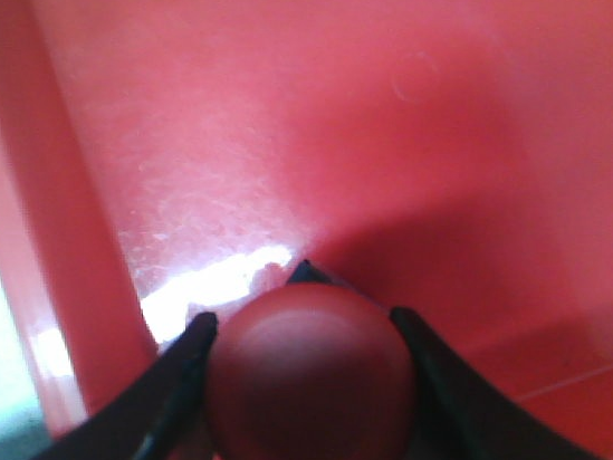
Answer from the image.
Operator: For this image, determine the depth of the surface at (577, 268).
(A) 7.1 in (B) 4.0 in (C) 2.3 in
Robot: (A)
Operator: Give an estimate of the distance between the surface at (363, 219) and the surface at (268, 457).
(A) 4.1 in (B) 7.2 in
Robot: (A)
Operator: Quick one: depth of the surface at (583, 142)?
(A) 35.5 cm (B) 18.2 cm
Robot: (B)
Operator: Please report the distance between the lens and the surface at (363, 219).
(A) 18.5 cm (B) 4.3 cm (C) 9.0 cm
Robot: (A)
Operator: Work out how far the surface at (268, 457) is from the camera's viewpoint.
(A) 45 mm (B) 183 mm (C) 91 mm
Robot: (C)
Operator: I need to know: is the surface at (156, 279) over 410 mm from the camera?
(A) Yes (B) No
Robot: (B)
